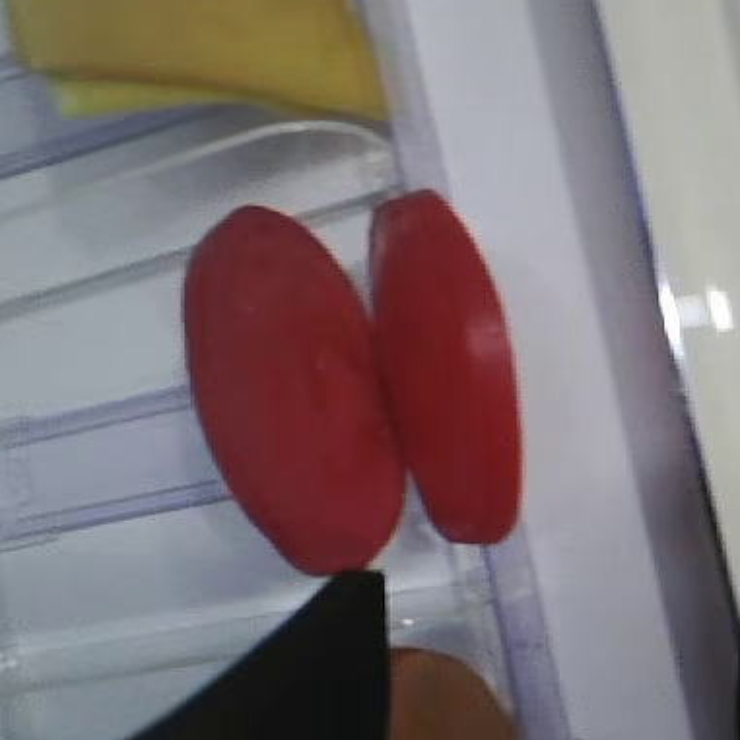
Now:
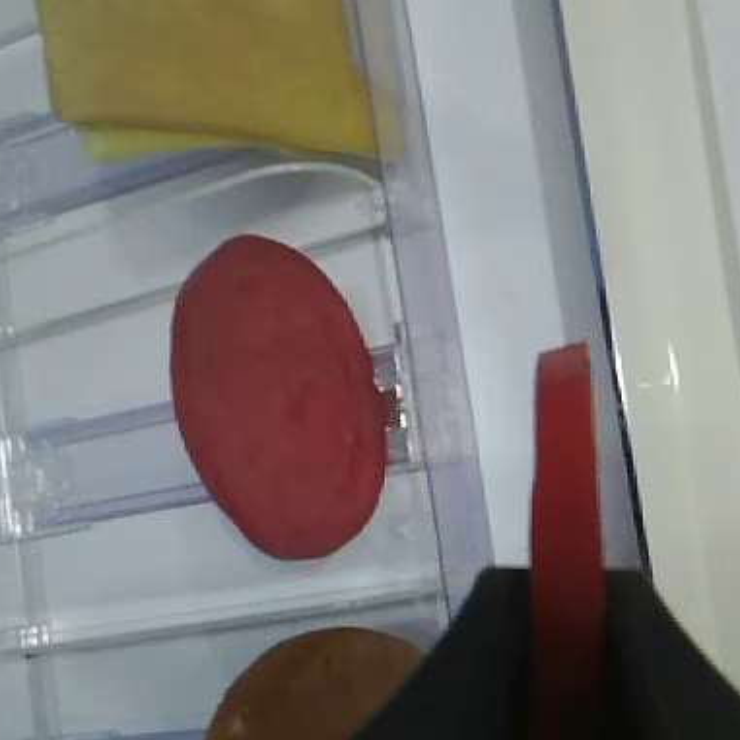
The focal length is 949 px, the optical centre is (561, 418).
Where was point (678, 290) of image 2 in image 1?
[728, 259]
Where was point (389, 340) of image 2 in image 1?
hidden
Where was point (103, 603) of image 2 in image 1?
[77, 621]
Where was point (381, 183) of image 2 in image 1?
[391, 143]
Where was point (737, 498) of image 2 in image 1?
out of view
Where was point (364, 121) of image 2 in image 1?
[367, 74]
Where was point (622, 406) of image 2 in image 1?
[669, 388]
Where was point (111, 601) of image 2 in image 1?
[86, 618]
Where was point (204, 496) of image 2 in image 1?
[189, 499]
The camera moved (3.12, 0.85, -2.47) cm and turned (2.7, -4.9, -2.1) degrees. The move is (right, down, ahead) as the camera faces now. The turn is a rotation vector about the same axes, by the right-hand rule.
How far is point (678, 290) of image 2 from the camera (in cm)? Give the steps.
In image 1: (728, 259)
Lens distortion: small
Without the rotation = (728, 259) rotated by (-2.7, 4.9, 2.1) degrees = (817, 310)
Parallax in x = 817 - 678 = 139 px
Pixels from centre = 817 - 561 = 256 px
Depth = (focal length * move right - pixels from centre * move ahead) / parallax = (949 * 3.12 - 256 * (-2.47)) / 139 = (2960.88 - (-632.32)) / 139 = 3593.2 / 139 = 25.9 cm
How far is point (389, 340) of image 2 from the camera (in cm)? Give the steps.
In image 1: hidden, so can't triangulate
Depth: about 29.0 cm
